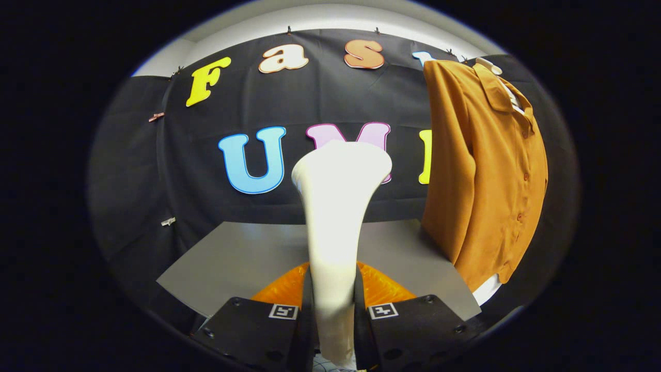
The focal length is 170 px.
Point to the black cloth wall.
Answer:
(155,170)

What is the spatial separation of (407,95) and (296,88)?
52.3 cm

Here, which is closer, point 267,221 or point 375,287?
point 375,287

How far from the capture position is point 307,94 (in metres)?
0.60

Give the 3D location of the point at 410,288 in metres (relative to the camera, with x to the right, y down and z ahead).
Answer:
(0.116, 0.166, 0.197)

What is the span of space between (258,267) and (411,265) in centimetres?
27.5

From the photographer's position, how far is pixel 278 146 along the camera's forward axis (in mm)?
669

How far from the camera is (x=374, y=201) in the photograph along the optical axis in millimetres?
791

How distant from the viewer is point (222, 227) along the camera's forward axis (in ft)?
1.29

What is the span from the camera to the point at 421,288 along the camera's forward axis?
0.19 metres

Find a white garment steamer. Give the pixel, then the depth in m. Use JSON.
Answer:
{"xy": [335, 206], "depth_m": 0.122}

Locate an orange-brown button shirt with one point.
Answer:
(485, 170)

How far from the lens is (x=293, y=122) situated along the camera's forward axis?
64.3 centimetres

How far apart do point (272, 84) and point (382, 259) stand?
83.4 centimetres

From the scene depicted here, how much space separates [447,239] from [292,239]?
1.024ft

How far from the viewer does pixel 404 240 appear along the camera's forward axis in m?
0.31

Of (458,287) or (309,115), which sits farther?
(309,115)

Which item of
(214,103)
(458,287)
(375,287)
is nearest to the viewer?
(375,287)

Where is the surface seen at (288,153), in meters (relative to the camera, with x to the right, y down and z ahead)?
(-0.195, -0.193, 0.683)

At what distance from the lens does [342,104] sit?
63.5cm
